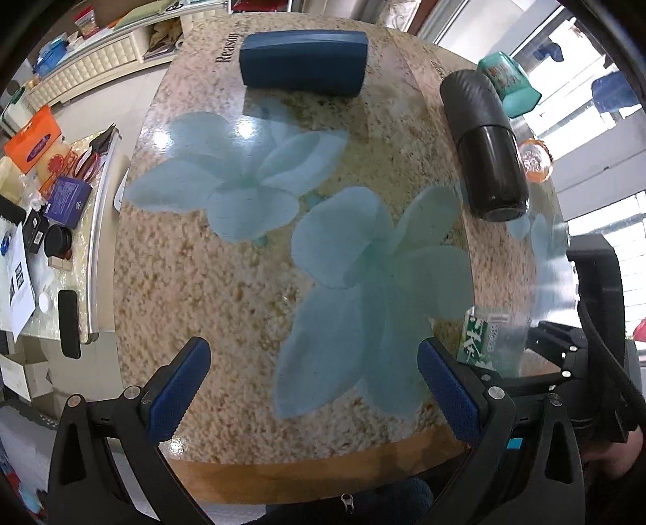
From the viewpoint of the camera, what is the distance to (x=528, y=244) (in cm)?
23.6

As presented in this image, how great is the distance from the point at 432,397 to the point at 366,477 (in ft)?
0.313

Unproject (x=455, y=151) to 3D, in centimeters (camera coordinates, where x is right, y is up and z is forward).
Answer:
(15.7, 13.4, 22.9)

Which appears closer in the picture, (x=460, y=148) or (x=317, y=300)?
(x=317, y=300)

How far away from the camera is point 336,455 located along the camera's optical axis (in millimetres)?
160

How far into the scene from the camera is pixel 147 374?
0.467 ft

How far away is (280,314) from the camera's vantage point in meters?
0.170

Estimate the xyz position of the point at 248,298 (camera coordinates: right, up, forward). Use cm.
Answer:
(-4.8, -2.0, 16.7)

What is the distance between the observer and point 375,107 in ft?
0.708

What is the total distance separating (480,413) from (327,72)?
0.243 meters

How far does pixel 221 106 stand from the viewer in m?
0.185

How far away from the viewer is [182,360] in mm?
84

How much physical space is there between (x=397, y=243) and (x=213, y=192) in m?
0.152

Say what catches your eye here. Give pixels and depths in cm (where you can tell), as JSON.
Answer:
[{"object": "teal pack", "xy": [510, 83]}, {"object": "black bottle", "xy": [486, 145], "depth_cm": 17.2}, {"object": "flower-printed table", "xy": [194, 263], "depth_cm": 16.3}, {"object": "dark blue case", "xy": [303, 61], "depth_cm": 15.5}, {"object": "orange glass dish", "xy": [534, 160]}, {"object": "cluttered side table", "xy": [45, 194]}]

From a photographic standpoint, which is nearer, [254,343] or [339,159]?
[254,343]

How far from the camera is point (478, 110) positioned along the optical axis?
172mm

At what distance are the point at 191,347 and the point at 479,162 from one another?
0.261 meters

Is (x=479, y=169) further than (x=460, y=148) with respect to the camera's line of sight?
No
